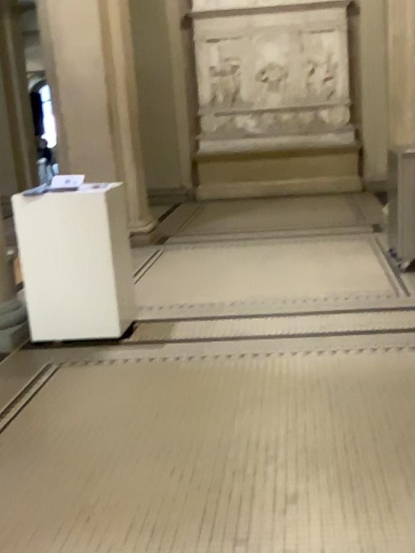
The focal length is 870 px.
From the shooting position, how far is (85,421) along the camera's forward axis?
4293 millimetres

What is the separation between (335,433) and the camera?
12.7 ft

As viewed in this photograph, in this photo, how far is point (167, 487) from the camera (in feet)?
11.4

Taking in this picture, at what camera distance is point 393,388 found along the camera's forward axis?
441 cm
